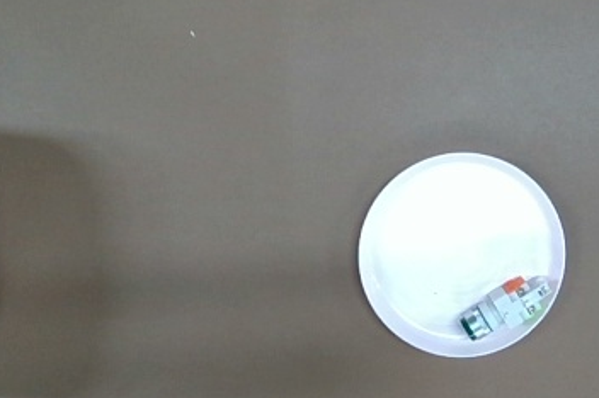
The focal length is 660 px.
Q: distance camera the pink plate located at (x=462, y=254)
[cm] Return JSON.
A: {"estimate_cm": 60.3}
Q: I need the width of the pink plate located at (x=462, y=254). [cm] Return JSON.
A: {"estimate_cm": 18.7}
